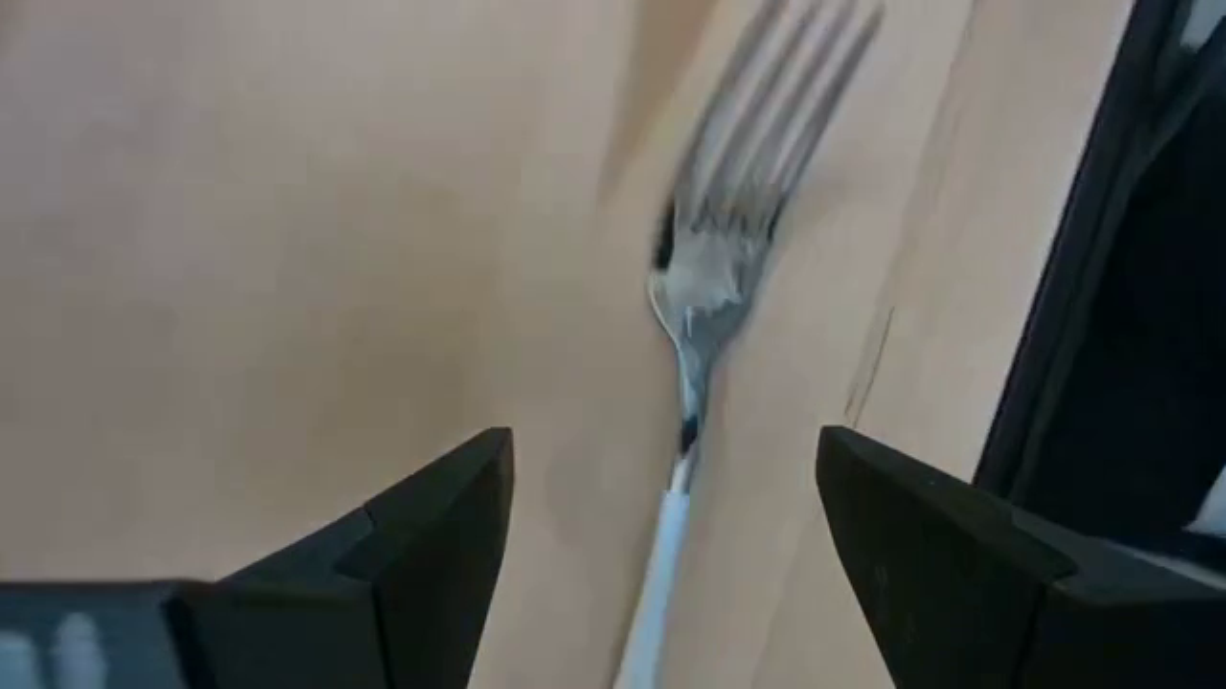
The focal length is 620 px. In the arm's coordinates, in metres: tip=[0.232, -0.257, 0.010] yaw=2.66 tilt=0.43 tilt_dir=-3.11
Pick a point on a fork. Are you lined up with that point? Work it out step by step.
Fork: at (700, 305)
Where the gripper would land: (635, 431)
Offset right in the image: about 0.014 m
Offset up in the image: about 0.025 m
Image right, in the arm's axes = (cos(yaw), sin(yaw)) = (cos(2.66), sin(2.66)) = (-0.886, 0.463)
Image up, in the arm's axes = (-sin(yaw), cos(yaw)) = (-0.463, -0.886)
Move = offset right * image right + offset up * image up = 0.014 * (-0.886, 0.463) + 0.025 * (-0.463, -0.886) = (-0.024, -0.016) m
New position = tip + move = (0.232, -0.257) + (-0.024, -0.016) = (0.208, -0.273) m
Distance to move = sqrt((-0.024)^2 + (-0.016)^2) = 0.029 m
Lined up (within 0.02 m)? 0.029 >= 0.02, so no
